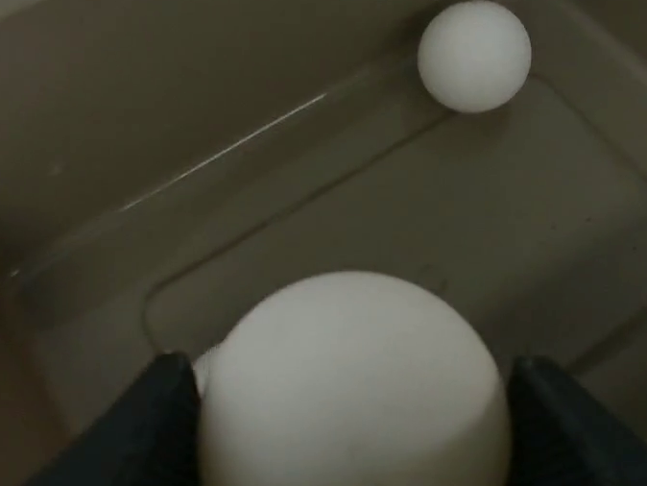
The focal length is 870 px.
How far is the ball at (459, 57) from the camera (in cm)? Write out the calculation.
True size ≈ 4.0 cm
Opposite edges: (418, 57), (531, 57)
Apparent size = 531 - 418 = 113 px
Depth = focal length * true size / apparent size = 870 * 4.0 / 113 = 30.8 cm
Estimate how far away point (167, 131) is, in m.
0.288
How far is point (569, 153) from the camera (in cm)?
32.8
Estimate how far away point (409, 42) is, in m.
0.335
